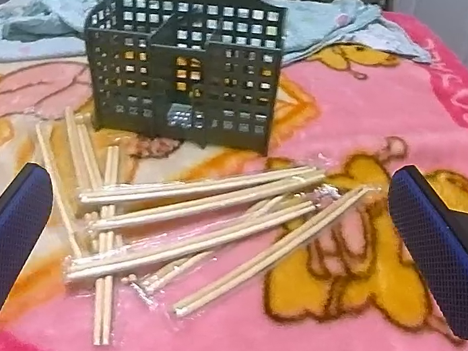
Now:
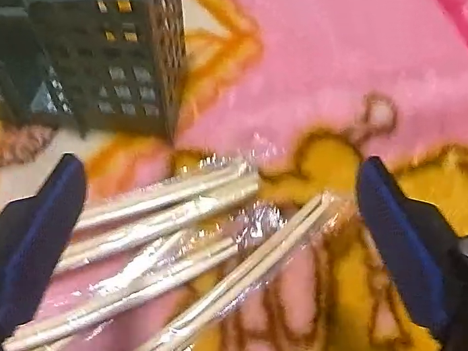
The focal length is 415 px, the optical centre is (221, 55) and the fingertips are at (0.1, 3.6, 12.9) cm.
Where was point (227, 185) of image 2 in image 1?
[308, 173]
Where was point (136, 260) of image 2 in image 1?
[252, 208]
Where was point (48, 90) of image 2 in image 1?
[189, 111]
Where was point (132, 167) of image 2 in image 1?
[241, 164]
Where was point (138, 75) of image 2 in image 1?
[258, 106]
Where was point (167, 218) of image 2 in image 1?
[272, 186]
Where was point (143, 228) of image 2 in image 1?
[256, 191]
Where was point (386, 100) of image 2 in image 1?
[400, 140]
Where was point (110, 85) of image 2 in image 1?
[238, 109]
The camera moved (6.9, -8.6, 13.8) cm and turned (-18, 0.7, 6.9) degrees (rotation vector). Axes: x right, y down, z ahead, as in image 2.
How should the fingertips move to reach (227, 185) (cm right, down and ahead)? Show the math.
Same point in image 1: (308, 173)
Lens distortion: small
With the camera's turn undone = (308, 173) rotated by (18, -0.7, -6.9) degrees = (305, 29)
Parallax in y = 29 - 185 = -156 px
Pixels from centre = 29 - 55 = -26 px
Depth = (focal length × move down - pixels from centre × move ahead) / parallax = (415 × (-8.6) - (-26) × 13.8) / (-156) = (-3569 - (-358.8)) / (-156) = -3210.2 / (-156) = 20.6 cm
Right of the camera ≈ 0.3 cm
Down from the camera ≈ 6.7 cm
Offset = (right, down, depth) - fingertips = (0.3, 6.7, 20.6) - (0.1, 3.6, 12.9) = (0.2, 3.1, 7.7) cm
Is that point where the fingertips would close? no
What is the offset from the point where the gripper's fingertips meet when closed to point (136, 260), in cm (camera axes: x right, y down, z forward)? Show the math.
Same point in image 1: (252, 208)
Lens distortion: large, but it has little effect on this depth
With the camera's turn undone = (252, 208) rotated by (18, -0.7, -6.9) degrees = (255, 67)
Parallax in y = 67 - 260 = -193 px
Pixels from centre = 67 - 55 = 12 px
Depth = (focal length × move down - pixels from centre × move ahead) / parallax = (415 × (-8.6) - 12 × 13.8) / (-193) = (-3569 - 165.6) / (-193) = -3734.6 / (-193) = 19.4 cm
Right of the camera ≈ -4.4 cm
Down from the camera ≈ 10.7 cm
Offset = (right, down, depth) - fingertips = (-4.4, 10.7, 19.4) - (0.1, 3.6, 12.9) = (-4.5, 7.1, 6.5) cm
Is that point where the fingertips would close? no
